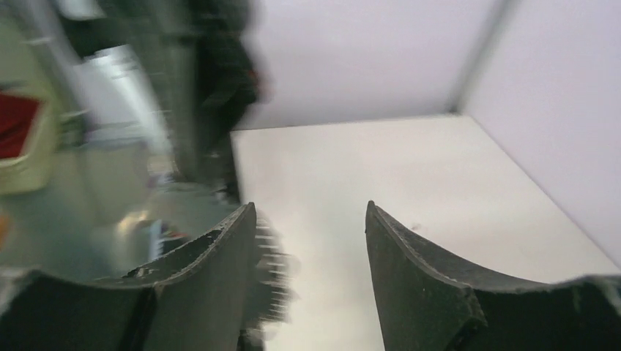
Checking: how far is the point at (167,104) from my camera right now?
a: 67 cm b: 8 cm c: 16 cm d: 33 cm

c

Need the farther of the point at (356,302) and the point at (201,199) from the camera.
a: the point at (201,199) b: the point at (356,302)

b

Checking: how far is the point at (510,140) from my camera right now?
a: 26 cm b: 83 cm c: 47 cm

b

